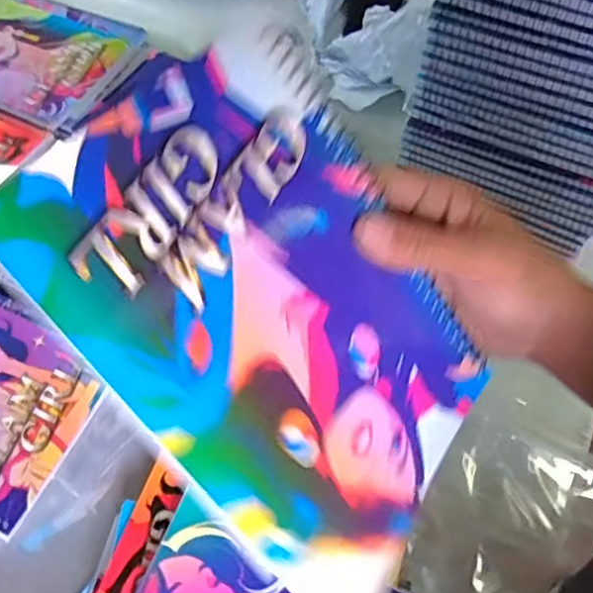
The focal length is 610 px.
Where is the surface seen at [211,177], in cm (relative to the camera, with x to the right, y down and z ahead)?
(-3.1, -4.3, 21.6)

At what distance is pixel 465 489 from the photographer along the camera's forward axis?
0.518 m

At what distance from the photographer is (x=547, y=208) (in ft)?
1.832

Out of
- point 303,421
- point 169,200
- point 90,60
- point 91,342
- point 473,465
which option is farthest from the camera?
point 90,60

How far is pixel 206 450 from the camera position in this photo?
0.617ft

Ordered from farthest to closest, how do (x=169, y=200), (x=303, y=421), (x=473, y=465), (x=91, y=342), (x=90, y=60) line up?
(x=90, y=60) → (x=473, y=465) → (x=303, y=421) → (x=169, y=200) → (x=91, y=342)

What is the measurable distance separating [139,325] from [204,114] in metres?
0.084

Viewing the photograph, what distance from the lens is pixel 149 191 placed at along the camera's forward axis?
197 millimetres

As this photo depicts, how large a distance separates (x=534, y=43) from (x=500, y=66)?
0.103 feet

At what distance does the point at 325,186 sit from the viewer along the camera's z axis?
252 mm

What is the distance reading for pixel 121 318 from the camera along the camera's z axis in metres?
0.179

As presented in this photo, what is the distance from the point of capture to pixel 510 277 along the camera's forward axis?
0.832 feet

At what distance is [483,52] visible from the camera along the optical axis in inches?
18.97

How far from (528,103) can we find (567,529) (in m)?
0.338

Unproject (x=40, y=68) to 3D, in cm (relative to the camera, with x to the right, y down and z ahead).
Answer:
(-27.7, -24.6, 64.0)

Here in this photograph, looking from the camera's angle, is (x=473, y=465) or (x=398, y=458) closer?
(x=398, y=458)

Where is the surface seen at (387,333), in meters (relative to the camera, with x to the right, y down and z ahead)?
(0.039, 0.016, 0.263)

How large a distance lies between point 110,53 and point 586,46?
47.3cm

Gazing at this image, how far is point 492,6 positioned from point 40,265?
0.410 metres

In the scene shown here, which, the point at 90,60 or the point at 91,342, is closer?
the point at 91,342

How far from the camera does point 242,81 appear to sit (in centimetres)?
23.0

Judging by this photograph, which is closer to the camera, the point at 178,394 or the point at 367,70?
the point at 178,394

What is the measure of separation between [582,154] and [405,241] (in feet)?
1.060
